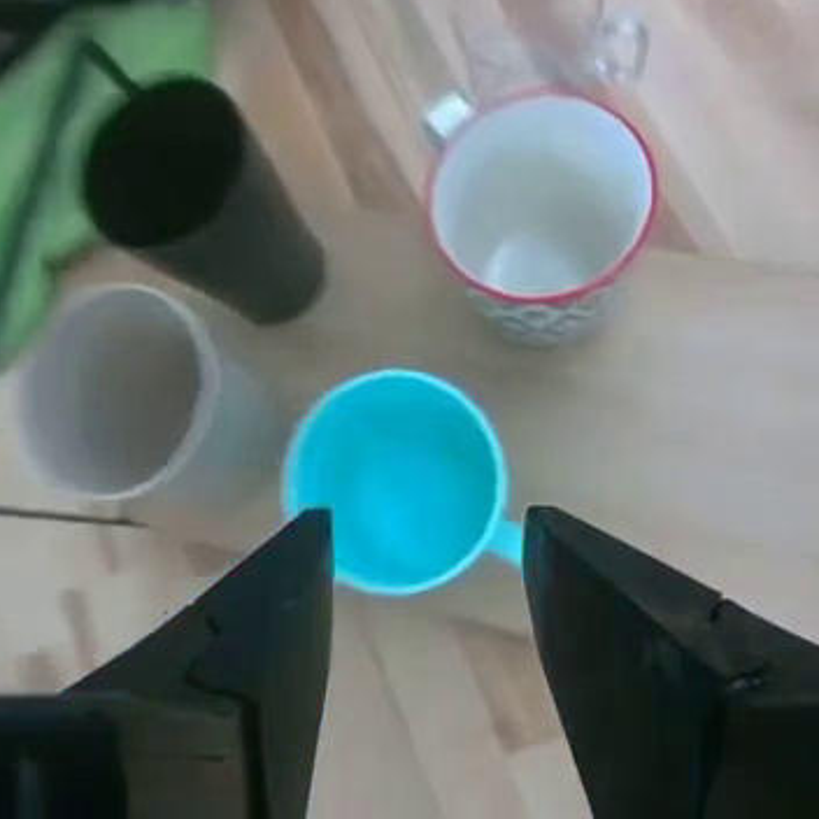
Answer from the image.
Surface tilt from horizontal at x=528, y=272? 4 degrees.
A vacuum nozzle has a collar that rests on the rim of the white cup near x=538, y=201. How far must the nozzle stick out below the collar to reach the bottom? 10.5 centimeters.
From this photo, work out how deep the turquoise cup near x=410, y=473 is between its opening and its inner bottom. 9.0 centimeters.
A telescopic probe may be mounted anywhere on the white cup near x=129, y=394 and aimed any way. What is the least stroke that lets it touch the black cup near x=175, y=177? 0.8 centimeters.
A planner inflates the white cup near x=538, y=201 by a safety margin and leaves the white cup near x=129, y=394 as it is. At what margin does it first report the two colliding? 9.3 centimeters.
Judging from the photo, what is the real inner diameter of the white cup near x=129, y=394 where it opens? 7.8 centimeters.
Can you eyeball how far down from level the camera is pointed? 75 degrees.
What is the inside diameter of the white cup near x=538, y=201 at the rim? 7.9 centimeters.
